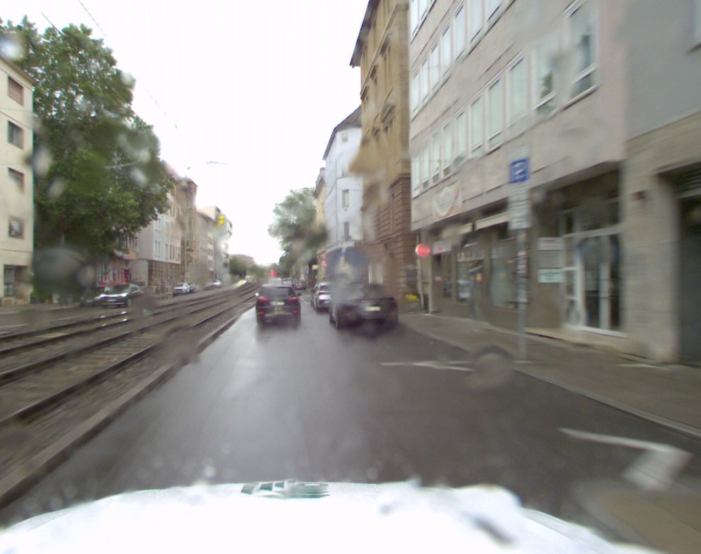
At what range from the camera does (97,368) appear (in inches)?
364

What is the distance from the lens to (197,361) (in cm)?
1005

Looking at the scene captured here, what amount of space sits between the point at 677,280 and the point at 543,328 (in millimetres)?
3745

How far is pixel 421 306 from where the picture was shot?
26.4 metres

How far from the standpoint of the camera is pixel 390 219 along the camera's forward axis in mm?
29911

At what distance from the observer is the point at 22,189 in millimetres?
35628

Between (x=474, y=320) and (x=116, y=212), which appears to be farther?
(x=116, y=212)

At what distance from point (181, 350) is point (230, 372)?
2903 millimetres

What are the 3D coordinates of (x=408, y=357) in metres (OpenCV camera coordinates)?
(1.03, 1.54, 10.54)

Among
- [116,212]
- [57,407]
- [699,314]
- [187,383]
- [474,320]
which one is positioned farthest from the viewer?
[116,212]

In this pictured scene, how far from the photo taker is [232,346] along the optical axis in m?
12.5

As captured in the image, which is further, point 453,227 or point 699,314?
point 453,227

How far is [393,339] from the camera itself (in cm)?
1357

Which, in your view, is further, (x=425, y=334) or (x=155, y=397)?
(x=425, y=334)

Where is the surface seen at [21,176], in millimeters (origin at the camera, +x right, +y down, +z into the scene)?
(-23927, -7194, 35614)

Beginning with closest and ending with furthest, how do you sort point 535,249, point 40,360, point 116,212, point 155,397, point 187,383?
point 155,397 → point 187,383 → point 40,360 → point 535,249 → point 116,212

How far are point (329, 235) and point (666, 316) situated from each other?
5763cm

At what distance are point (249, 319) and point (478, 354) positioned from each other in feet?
41.0

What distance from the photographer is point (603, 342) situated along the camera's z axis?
1083cm

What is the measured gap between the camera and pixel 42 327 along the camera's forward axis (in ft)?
55.4

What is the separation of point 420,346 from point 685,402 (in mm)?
6006

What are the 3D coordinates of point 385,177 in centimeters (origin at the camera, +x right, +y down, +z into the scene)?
(170, -544, 3012)

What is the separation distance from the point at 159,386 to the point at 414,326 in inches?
376
